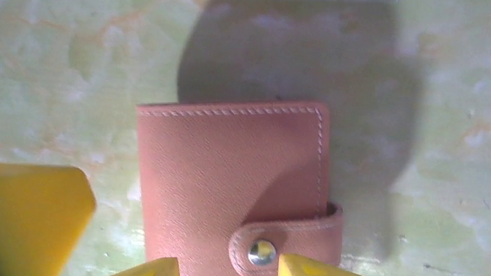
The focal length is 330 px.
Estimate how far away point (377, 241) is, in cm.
13.8
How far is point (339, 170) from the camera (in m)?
0.14
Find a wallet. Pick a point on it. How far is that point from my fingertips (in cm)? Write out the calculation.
Where the fingertips would meet: at (229, 271), depth ≈ 9.3 cm
Wallet: at (234, 178), depth ≈ 11.7 cm
Forward = object depth − fingertip depth = 11.7 − 9.3 = 2.4 cm
Right of the fingertips ≈ 0.2 cm
Down from the fingertips ≈ -2.4 cm
Total distance = √(forward² + right² + down²) = √(2.4² + 0.2² + (-2.4)²) = 3.4 cm
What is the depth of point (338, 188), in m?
0.14
